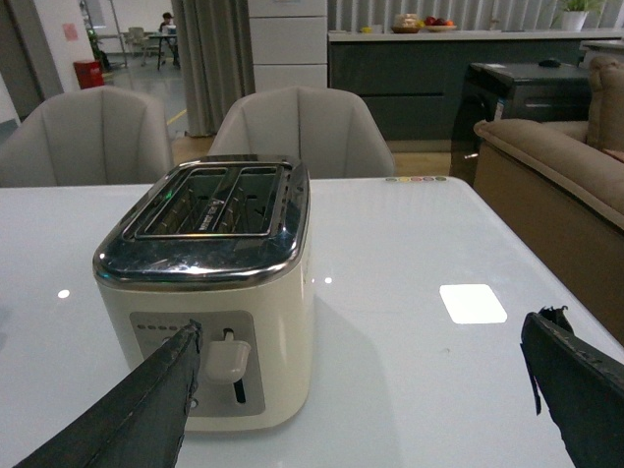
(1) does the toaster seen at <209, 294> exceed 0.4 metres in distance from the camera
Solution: No
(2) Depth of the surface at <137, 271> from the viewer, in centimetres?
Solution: 25.6 centimetres
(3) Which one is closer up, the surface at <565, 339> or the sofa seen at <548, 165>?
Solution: The surface at <565, 339>
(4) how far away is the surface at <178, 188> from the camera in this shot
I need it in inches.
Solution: 15.1 inches
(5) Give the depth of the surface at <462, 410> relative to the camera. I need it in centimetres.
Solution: 37.5 centimetres
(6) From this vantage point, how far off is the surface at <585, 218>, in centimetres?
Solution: 110.8 centimetres
